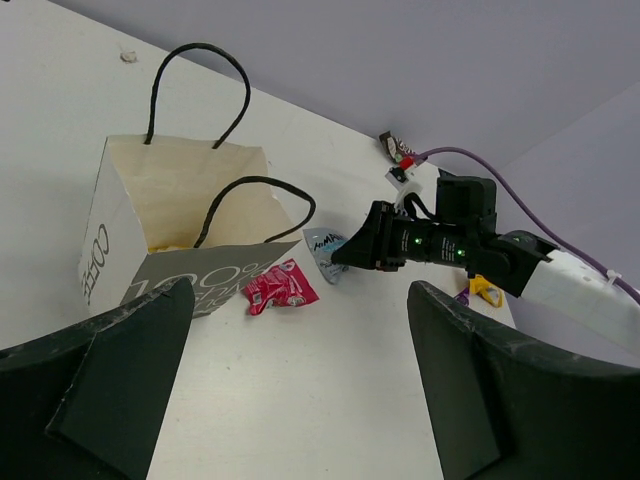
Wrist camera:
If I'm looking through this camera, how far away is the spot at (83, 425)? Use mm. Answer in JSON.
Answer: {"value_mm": 81}
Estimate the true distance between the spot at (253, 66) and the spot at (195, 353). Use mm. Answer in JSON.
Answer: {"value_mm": 510}
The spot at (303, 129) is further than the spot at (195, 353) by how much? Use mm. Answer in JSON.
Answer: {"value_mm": 295}
